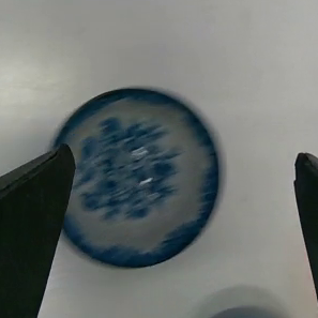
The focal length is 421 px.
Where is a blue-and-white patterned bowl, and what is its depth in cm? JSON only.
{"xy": [139, 176], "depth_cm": 31.4}
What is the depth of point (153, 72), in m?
0.34
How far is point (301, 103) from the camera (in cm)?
38.5
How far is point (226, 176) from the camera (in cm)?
36.0
